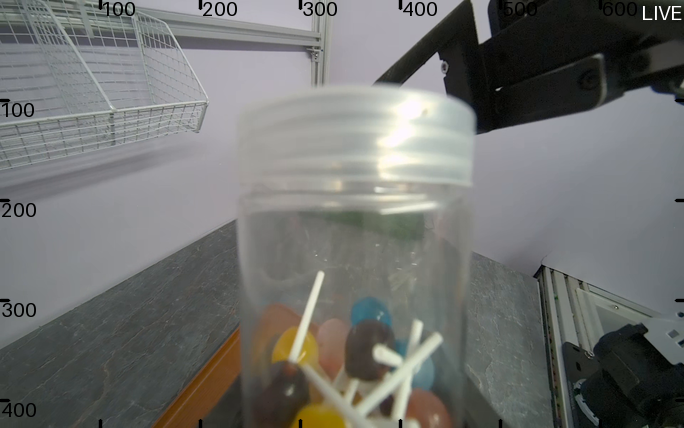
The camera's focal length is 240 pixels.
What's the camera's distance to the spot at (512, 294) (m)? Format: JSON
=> {"estimate_m": 0.527}
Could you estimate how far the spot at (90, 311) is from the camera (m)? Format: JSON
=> {"estimate_m": 0.392}
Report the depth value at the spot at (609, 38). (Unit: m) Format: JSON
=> {"estimate_m": 0.080}
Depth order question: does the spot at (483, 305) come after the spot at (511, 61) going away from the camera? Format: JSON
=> {"estimate": true}
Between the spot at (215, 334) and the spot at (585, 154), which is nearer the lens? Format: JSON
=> {"estimate": "spot at (215, 334)"}
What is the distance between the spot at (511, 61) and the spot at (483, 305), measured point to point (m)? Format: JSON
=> {"estimate_m": 0.502}
